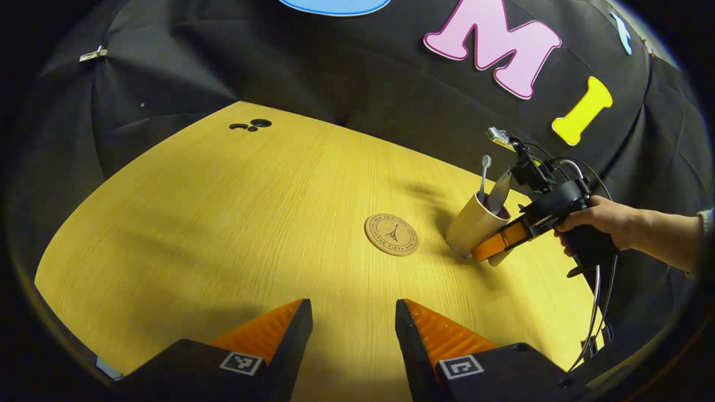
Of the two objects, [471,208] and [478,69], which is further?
[478,69]

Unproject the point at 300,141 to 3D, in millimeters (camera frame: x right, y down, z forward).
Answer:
(-129, -151, 505)

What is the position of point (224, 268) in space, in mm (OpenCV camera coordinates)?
(-144, 82, 218)

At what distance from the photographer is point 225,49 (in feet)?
1.419

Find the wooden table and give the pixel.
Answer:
(219,222)

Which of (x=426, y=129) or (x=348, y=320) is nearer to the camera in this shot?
(x=348, y=320)

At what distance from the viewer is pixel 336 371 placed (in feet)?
0.556

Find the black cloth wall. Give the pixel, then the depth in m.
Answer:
(330, 67), 0.505 m

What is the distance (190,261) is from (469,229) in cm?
39.1

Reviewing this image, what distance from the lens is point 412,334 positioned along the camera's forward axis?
0.102m

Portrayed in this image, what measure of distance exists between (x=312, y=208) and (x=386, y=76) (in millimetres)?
424

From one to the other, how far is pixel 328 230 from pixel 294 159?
194 millimetres

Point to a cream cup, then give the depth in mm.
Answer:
[472, 226], 345 mm

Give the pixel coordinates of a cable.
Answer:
(594, 309)

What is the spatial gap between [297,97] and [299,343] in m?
0.636

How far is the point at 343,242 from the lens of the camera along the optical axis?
317mm

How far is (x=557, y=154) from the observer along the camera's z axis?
0.602 m

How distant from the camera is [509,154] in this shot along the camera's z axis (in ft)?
2.114

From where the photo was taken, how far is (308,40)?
1.453ft

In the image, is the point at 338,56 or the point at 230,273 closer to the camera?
the point at 230,273

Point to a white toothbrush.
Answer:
(486,167)

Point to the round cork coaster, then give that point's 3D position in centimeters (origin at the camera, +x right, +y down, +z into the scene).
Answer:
[391,234], at (5.2, 5.8, 36.0)

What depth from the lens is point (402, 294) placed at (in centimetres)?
27.6
